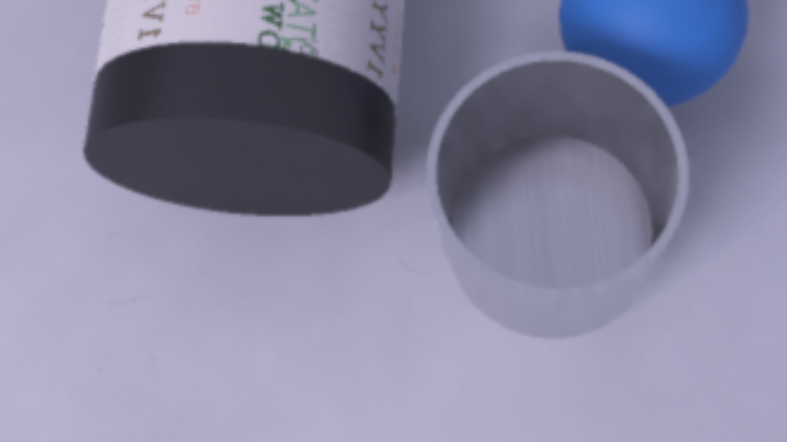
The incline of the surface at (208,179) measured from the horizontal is 90°.
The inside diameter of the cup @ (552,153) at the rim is 1.8 inches.
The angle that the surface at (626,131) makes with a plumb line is 1°.
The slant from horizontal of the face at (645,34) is 38°.
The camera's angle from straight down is 17°.
